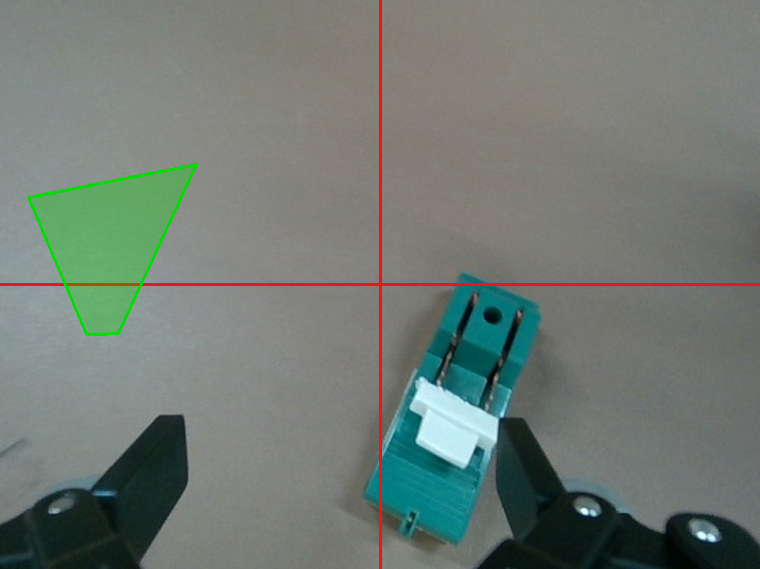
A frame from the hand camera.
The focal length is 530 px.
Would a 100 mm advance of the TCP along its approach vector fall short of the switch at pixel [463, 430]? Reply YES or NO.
NO
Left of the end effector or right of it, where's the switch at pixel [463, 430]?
Right for the switch at pixel [463, 430].
